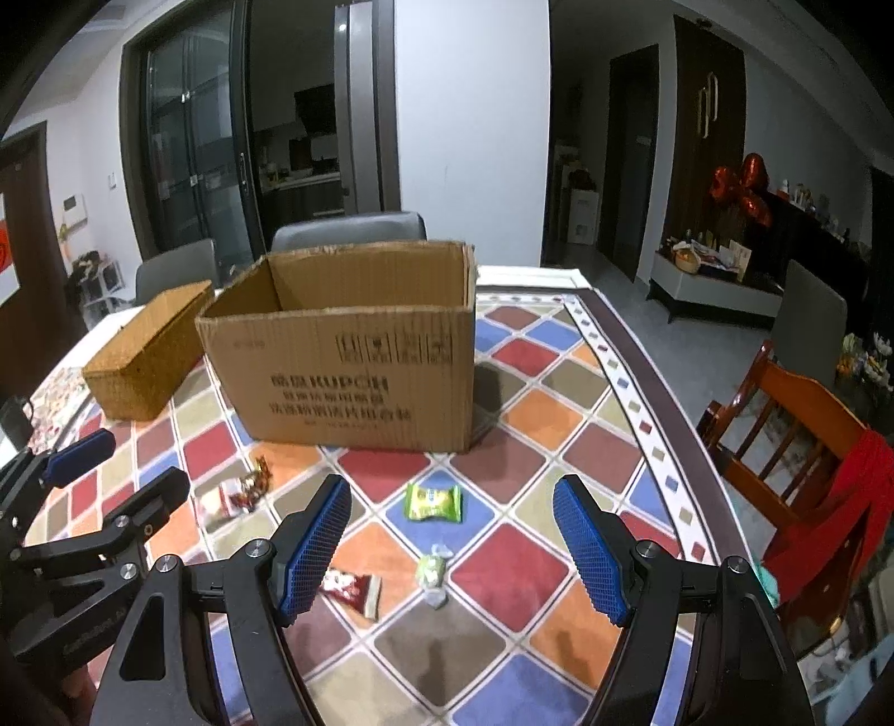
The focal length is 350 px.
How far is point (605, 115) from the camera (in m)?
2.301
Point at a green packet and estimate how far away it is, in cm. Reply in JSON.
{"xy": [423, 502], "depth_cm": 26.3}
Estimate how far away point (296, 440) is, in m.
0.314
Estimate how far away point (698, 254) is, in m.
1.691
